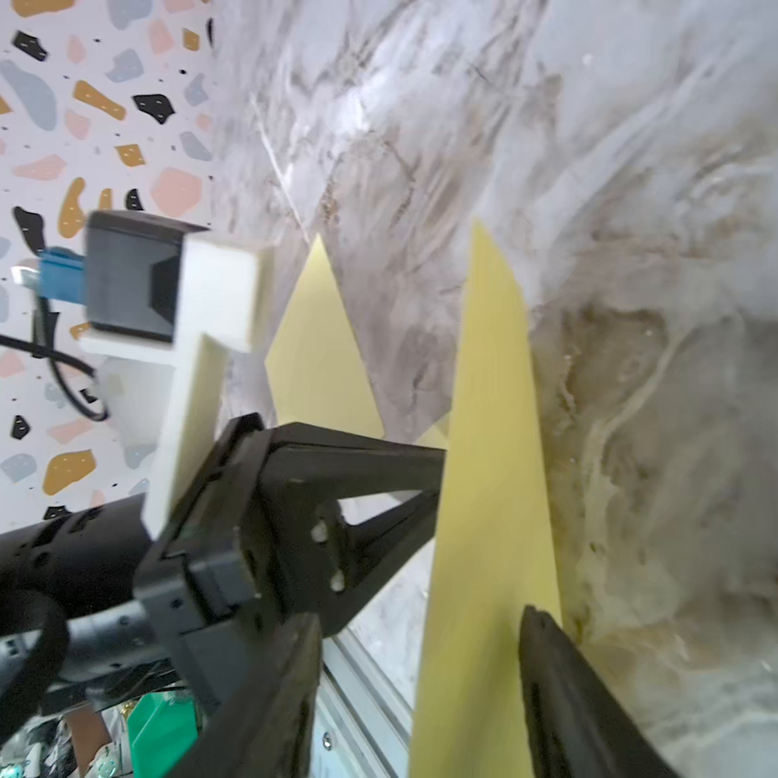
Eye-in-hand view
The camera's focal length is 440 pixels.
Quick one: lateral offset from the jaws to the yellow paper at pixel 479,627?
1.1 centimeters right.
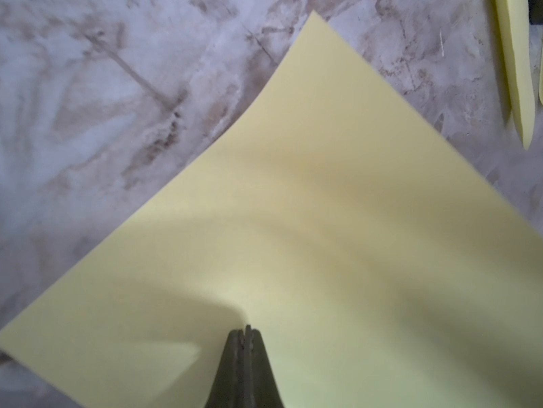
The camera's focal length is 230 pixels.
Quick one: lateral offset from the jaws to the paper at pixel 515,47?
22.6 centimeters right.
